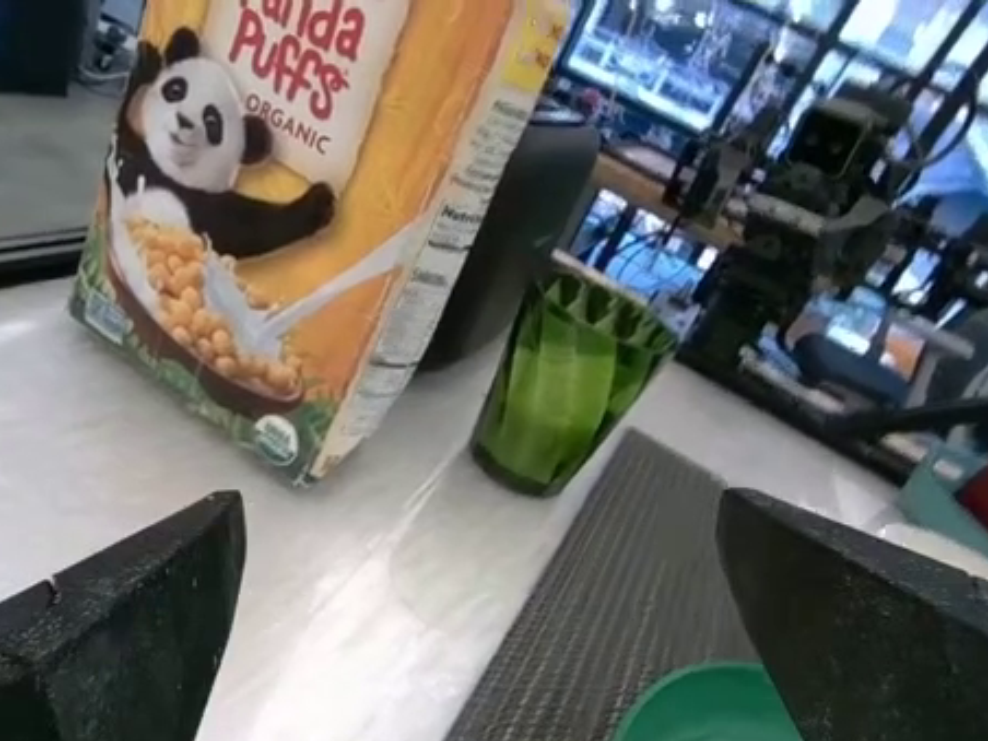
**Test item: indicate whether the green cup at (591, 348) is located left or right of the gripper.**
Right

**what's the forward distance to the green cup at (591, 348) from the fingertips along the gripper's axis
Measure in millimeters.**
261 mm

